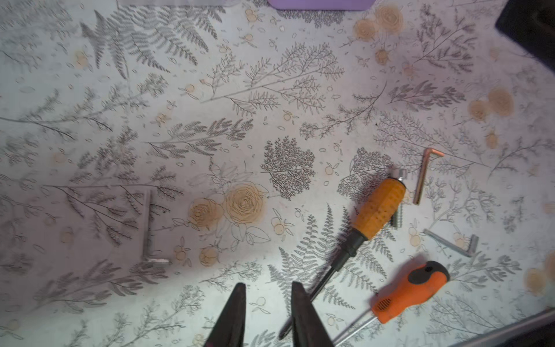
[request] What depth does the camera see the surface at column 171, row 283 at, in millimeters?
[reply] about 182 mm
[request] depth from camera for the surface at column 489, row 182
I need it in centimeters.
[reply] about 24.1 cm
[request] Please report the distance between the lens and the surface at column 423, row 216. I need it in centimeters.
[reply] about 22.4 cm
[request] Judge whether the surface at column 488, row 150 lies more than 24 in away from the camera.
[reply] no
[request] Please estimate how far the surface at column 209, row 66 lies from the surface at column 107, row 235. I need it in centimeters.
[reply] about 18.7 cm
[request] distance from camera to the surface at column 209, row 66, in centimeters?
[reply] about 21.2 cm
